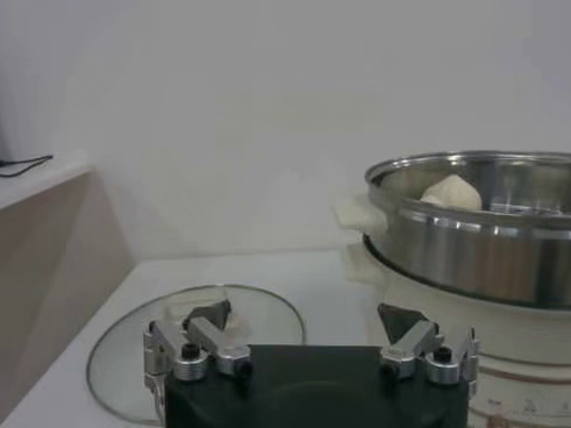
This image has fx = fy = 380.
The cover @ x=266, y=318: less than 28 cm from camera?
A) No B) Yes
A
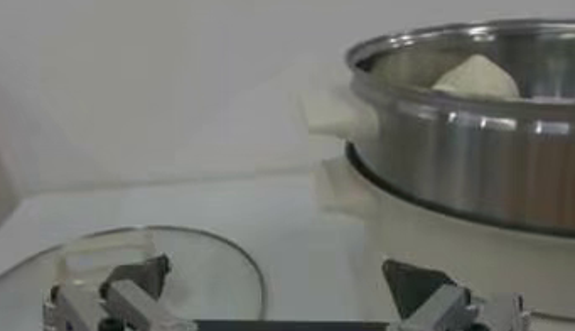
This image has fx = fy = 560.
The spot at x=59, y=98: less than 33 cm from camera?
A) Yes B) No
B
